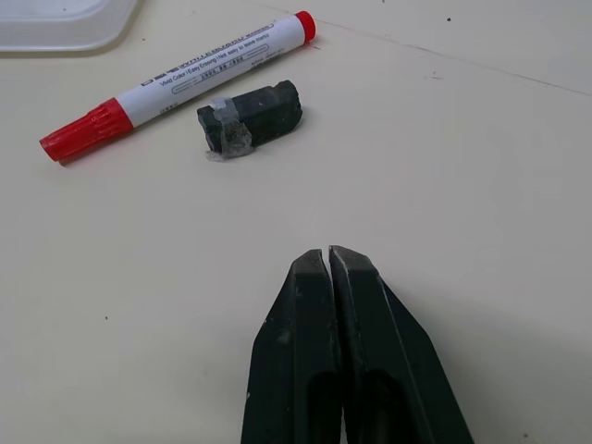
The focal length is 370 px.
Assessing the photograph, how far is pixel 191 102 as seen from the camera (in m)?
0.163

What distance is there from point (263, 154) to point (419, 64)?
0.299ft

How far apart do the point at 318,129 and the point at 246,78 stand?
46 millimetres

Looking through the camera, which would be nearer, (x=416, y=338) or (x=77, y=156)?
(x=416, y=338)

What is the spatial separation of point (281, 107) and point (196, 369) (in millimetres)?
95

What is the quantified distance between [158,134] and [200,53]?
56mm

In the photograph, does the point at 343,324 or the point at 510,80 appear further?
the point at 510,80

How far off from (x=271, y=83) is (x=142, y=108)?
0.058 m

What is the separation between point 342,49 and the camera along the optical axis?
0.592 ft

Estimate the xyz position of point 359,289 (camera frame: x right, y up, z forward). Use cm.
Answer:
(1.3, -1.3, 7.2)

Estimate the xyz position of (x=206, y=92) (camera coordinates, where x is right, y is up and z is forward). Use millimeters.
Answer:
(-39, 59, 167)

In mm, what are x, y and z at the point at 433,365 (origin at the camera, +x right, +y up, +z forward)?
(24, -25, 62)

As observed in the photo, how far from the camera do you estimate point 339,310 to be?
7.4 cm

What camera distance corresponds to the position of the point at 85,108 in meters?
0.163

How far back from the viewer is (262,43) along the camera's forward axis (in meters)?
0.162

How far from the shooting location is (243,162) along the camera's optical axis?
14.3cm

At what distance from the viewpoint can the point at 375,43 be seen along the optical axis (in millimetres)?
182

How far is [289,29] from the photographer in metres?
0.166

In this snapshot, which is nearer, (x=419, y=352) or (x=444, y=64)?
(x=419, y=352)

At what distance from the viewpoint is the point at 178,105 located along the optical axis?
0.530 feet
